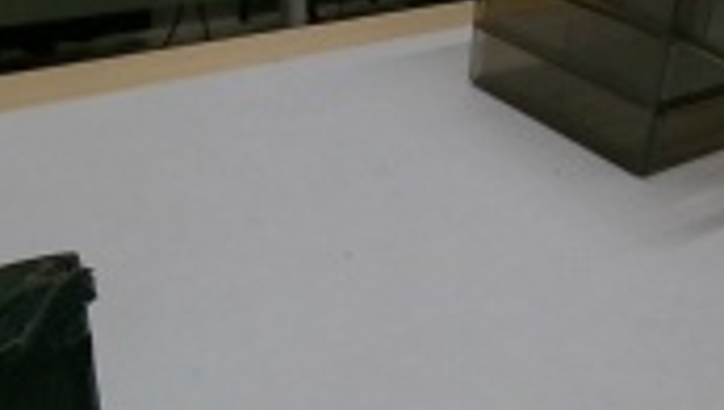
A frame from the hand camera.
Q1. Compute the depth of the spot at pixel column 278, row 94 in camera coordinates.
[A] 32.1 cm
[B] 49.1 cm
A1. [B]

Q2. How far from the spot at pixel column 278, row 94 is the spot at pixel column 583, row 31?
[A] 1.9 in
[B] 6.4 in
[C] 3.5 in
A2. [B]

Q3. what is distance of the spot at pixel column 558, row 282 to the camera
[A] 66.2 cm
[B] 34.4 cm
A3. [B]

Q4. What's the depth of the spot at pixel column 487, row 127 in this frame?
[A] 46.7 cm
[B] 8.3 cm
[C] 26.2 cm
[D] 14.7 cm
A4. [A]

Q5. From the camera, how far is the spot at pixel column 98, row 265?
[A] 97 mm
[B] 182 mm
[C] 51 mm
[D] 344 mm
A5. [D]

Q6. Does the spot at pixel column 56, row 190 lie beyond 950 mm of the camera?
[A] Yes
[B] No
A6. [B]

